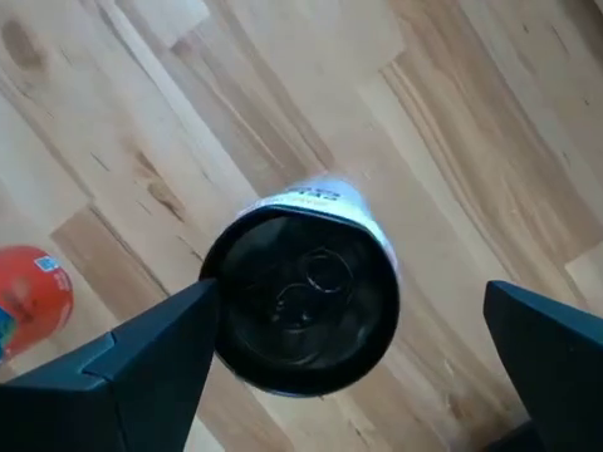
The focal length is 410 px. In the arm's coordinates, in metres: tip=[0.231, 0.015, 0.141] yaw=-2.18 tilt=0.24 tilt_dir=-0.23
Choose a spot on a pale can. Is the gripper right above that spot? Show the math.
Pale can: at (305, 283)
Where the gripper would land: (362, 287)
Error right in the picture ≈ -0.017 m
Error up in the picture ≈ 0.002 m
Picture right, in the arm's axes = (cos(yaw), sin(yaw)) = (cos(-2.18), sin(-2.18)) = (-0.572, -0.820)
Picture up, in the arm's axes = (-sin(yaw), cos(yaw)) = (0.820, -0.572)
Move = error right × picture right + error up × picture up = -0.017 × (-0.572, -0.820) + 0.002 × (0.820, -0.572) = (0.011, 0.013) m
New position = tip + move = (0.231, 0.015) + (0.011, 0.013) = (0.242, 0.028) m
Distance to move = √(0.011² + 0.013²) = 0.017 m
Lined up (within 0.02 m)? 0.017 < 0.02, so yes
